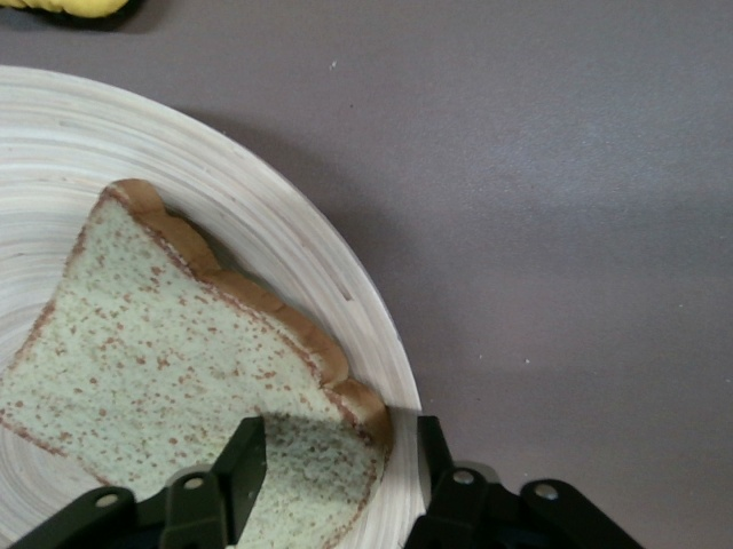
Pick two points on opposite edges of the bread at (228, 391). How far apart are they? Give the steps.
Actual size ≈ 13.6 cm
Endpoints: (55, 292), (380, 479)
Apparent size = √((380 - 55)² + (479 - 292)²) = 375 px
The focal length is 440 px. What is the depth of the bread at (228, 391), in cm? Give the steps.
Depth = focal length · actual size / apparent size = 440 · 13.6 / 375 = 16.0 cm
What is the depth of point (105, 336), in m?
0.161
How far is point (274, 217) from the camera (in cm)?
14.8
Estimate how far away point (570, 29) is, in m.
0.174
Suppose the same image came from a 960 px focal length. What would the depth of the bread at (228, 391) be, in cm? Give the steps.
Depth = focal length · actual size / apparent size = 960 · 13.6 / 375 = 34.8 cm
